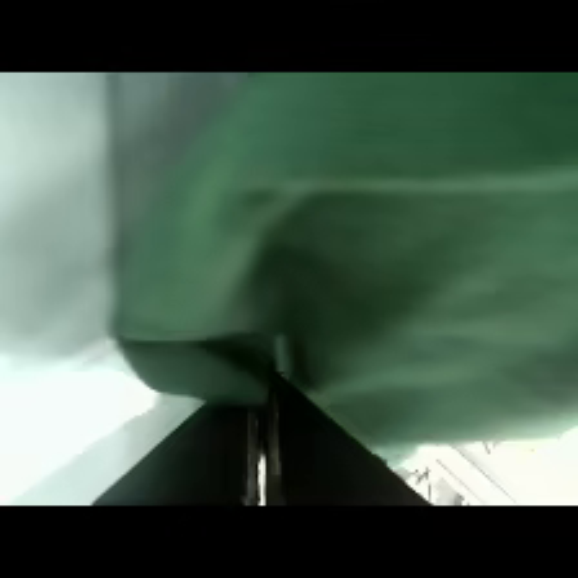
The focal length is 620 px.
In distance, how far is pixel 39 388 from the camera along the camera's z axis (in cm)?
12.1

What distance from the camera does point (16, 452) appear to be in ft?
0.426

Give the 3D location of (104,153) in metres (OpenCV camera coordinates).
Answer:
(-0.025, -0.022, 0.094)

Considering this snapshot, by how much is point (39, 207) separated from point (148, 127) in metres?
0.021

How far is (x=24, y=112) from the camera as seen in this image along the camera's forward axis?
0.265 feet

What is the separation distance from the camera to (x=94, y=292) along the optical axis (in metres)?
0.114

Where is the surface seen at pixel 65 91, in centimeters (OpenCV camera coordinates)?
(-2.7, -2.8, 8.3)

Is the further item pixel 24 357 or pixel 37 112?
pixel 24 357

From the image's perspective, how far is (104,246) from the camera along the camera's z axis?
0.353 ft

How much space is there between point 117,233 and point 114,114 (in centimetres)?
2.3

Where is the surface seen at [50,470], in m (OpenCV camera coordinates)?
(-0.051, 0.040, 0.145)

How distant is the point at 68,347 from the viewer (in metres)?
0.119

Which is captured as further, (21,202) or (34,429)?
(34,429)

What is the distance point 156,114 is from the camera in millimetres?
96

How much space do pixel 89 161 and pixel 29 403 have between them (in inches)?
2.13

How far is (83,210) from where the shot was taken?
0.099 m

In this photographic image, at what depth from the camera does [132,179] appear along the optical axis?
0.335 feet

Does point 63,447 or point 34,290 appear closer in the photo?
point 34,290

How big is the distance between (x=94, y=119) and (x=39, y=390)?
0.058 m
